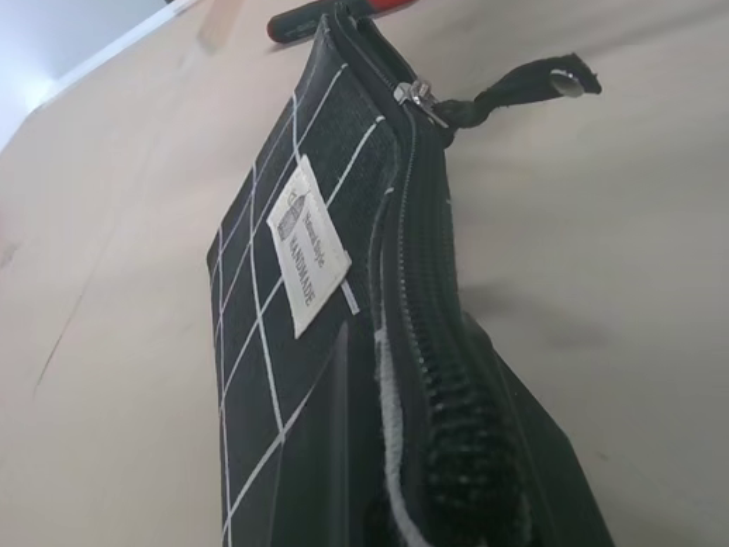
Q1. More than 0.055 meters between the camera and the spot at (268, 411)?
A1. yes

Q2. The spot at (659, 456) — depth? Tell me briefly.
A2. 0.119 meters, roughly.

Q3. Need the farther of the spot at (235, 310) and the spot at (159, 75) from the camera. Answer in a sentence.
A3. The farther one is the spot at (159, 75).

Q4. Tell me the distance from the viewpoint to the spot at (429, 384). Answer in a sentence.
A4. Its depth is about 0.062 meters.

Q5. Depth estimate for the spot at (254, 402), please. Answer in a sentence.
A5. The spot at (254, 402) sits about 0.146 meters away.

Q6. How far from the camera would you say the spot at (40, 438) is? Tell me briefly.
A6. 0.253 meters.

